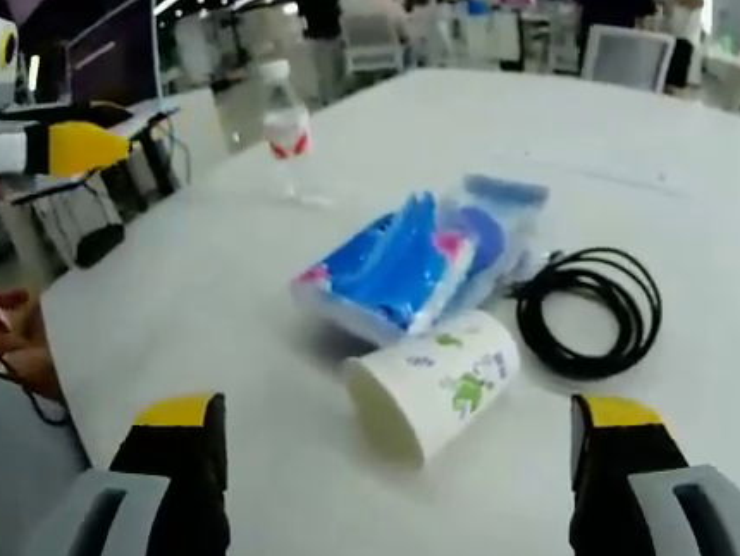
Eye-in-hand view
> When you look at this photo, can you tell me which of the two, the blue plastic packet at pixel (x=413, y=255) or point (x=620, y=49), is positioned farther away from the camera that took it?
Looks like point (x=620, y=49).
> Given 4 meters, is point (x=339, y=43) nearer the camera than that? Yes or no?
yes
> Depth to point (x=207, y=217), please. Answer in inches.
Somewhere near 18.3 inches.
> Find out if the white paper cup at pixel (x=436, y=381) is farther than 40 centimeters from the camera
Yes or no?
no
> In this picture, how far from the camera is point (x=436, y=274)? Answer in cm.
About 26.6 centimeters from the camera.
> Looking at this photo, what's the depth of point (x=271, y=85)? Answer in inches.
Its depth is about 13.8 inches.
